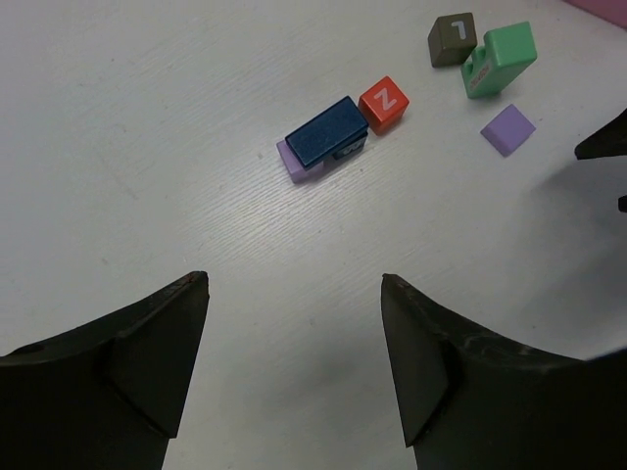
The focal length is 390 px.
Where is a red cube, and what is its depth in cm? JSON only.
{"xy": [384, 104], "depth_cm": 30.8}
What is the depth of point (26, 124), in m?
0.352
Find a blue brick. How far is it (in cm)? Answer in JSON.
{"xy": [326, 130], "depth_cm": 29.5}
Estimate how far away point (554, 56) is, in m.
0.334
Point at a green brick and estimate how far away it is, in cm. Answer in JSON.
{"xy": [500, 57], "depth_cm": 27.7}
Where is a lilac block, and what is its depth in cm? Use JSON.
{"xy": [291, 162], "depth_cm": 30.9}
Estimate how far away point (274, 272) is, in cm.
33.5
